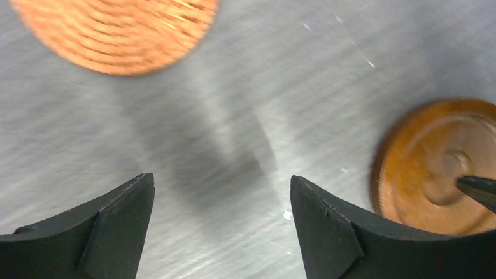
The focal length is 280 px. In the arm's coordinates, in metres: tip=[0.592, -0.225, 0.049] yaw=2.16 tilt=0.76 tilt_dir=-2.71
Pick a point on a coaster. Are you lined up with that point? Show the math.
Coaster: at (120, 34)
Spot straight below the gripper: (216, 172)
Error right in the image ≈ -0.052 m
Error up in the image ≈ 0.078 m
Image right, in the arm's axes = (cos(yaw), sin(yaw)) = (cos(2.16), sin(2.16)) = (-0.556, 0.831)
Image up, in the arm's axes = (-sin(yaw), cos(yaw)) = (-0.831, -0.556)
Move = error right × image right + error up × image up = -0.052 × (-0.556, 0.831) + 0.078 × (-0.831, -0.556) = (-0.036, -0.087) m
Target = tip + move = (0.592, -0.225) + (-0.036, -0.087) = (0.556, -0.312) m
Length of the move = √((-0.036)² + (-0.087)²) = 0.094 m
Lined up (within 0.02 m)? 0.094 ≥ 0.02, so no
